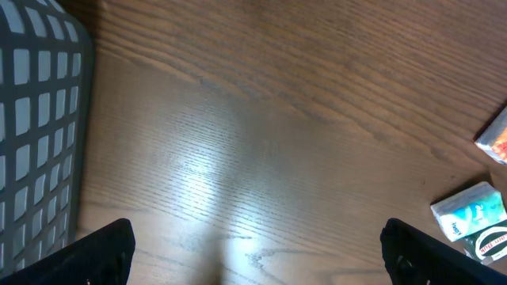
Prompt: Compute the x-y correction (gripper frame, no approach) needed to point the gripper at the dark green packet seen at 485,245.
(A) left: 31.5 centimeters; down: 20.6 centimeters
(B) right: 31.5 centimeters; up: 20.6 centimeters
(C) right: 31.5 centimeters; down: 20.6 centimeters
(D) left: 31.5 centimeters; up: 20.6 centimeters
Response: C

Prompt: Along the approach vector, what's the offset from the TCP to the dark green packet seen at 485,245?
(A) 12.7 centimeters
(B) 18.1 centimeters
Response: B

